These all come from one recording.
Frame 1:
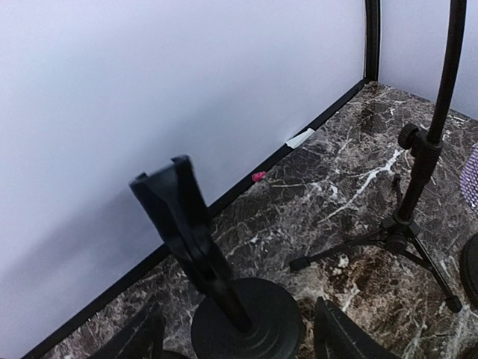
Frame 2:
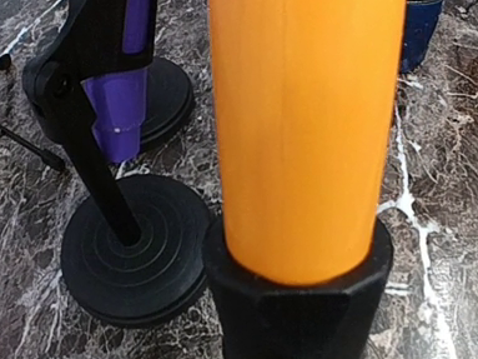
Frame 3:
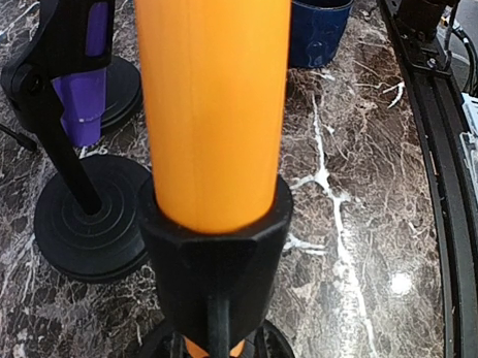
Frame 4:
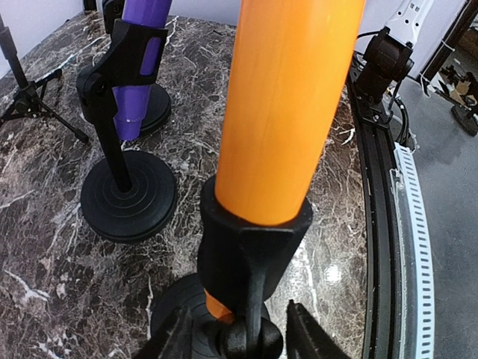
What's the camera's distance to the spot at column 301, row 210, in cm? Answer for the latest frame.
8.5 centimeters
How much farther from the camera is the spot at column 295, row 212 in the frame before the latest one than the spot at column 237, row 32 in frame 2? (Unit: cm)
22.6 centimeters
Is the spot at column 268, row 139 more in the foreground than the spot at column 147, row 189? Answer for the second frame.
yes
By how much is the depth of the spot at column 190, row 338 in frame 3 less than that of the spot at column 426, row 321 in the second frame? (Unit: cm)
15.1 centimeters
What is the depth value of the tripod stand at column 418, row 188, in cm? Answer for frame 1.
17.5 centimeters
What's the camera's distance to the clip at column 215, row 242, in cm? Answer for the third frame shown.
8.0 centimeters
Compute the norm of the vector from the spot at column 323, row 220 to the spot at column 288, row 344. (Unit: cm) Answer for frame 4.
24.7 centimeters
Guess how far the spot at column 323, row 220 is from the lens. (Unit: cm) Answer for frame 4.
29.6 centimeters
